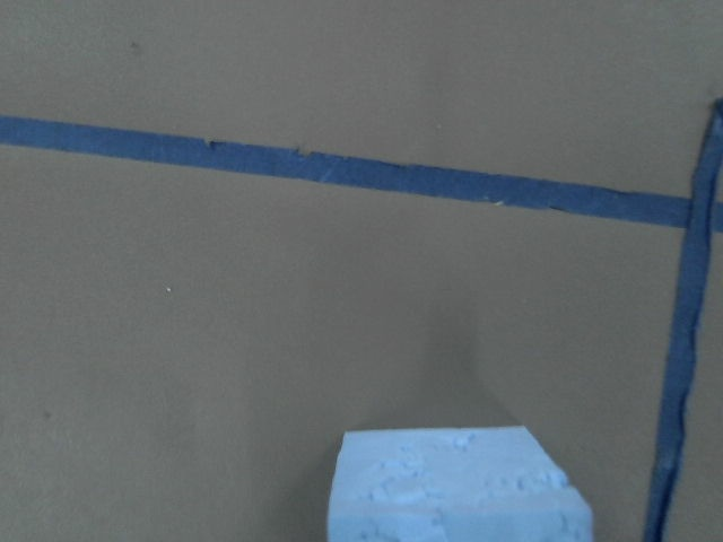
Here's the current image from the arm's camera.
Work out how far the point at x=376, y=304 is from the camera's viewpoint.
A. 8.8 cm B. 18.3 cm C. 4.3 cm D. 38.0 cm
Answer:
B.
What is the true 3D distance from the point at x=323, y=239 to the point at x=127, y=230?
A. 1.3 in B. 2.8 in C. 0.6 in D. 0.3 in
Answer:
B.
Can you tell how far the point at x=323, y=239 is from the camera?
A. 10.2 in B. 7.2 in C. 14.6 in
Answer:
B.
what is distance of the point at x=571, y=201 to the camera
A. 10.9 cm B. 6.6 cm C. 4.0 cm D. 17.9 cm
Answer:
D.
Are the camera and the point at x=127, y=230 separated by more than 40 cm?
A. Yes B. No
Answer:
B.
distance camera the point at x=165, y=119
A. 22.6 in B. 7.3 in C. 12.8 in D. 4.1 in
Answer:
B.
